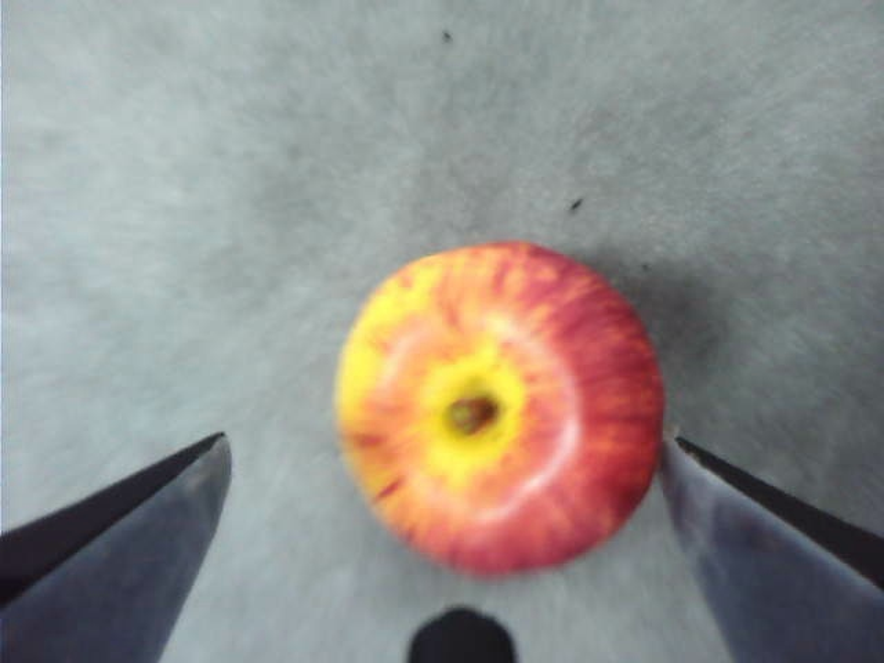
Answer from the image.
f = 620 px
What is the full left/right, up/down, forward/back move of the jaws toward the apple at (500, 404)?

9 millimeters to the right, 17 millimeters up and 11 millimeters back

